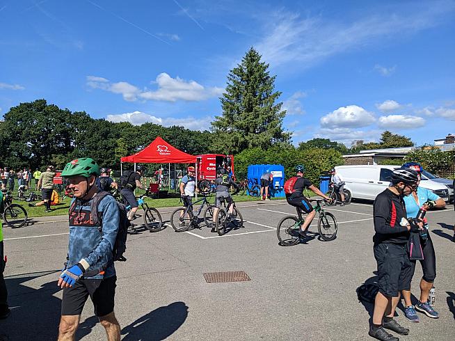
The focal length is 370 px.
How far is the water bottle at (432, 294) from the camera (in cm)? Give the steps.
Opposite edges: (432, 286), (431, 304)
Physical size ≈ 22.9 cm
Size in the image = √((432 − 431)² + (304 − 286)²) = 18 px
Distance = focal length × physical size ÷ size in the image = 370 × 22.9 ÷ 18 = 470.7 cm
